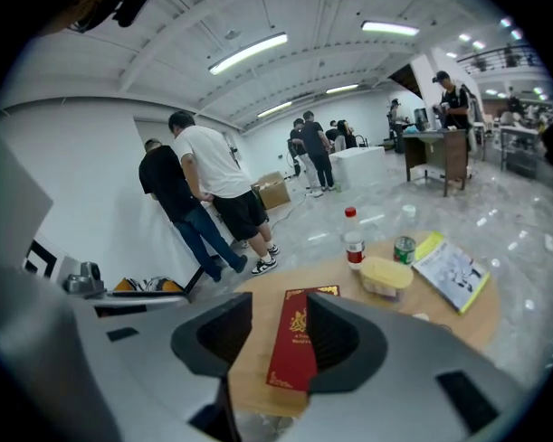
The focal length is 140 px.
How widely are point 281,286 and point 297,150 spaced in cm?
292.7

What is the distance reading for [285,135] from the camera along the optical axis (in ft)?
15.034

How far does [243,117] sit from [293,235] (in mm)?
4245

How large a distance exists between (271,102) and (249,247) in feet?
14.233

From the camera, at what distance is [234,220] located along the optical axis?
104.9 centimetres

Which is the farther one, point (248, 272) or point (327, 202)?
point (327, 202)

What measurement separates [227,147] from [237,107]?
3541mm

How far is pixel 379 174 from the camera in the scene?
78.04 inches

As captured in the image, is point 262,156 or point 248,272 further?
point 262,156

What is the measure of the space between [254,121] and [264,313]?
573.4 centimetres

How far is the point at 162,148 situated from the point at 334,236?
1.790m

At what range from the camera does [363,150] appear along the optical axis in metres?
2.034

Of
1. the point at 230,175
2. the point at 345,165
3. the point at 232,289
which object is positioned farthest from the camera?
the point at 345,165

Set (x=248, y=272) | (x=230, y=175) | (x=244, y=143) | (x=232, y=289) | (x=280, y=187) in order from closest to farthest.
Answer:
1. (x=230, y=175)
2. (x=232, y=289)
3. (x=248, y=272)
4. (x=280, y=187)
5. (x=244, y=143)

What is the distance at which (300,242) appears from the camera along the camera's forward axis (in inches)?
57.45

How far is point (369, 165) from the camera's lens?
1.955 m

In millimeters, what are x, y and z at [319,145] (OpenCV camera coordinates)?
(751, -1338, 2199)

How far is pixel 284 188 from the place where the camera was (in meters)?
2.819

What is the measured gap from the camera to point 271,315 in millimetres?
399

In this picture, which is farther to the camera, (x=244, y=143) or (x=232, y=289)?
(x=244, y=143)

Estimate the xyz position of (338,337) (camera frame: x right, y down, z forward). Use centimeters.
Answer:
(3.6, 6.8, 6.0)

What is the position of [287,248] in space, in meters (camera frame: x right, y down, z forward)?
(0.119, 0.298, 1.470)

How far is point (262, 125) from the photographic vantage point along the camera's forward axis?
4.474m
